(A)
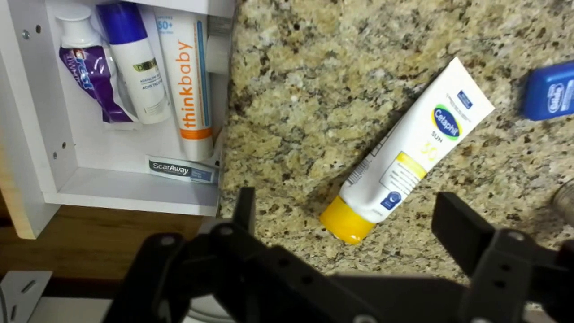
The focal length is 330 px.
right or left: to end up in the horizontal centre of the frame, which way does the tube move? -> Left.
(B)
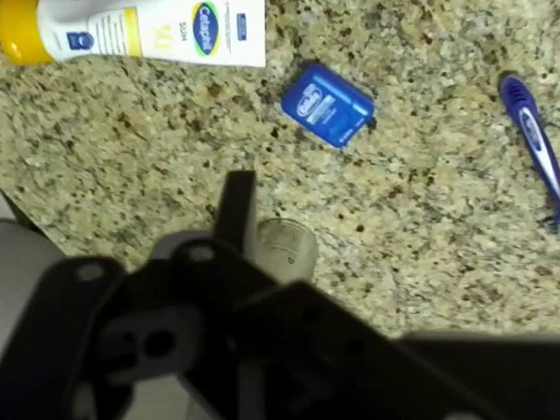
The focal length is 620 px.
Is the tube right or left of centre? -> Left.
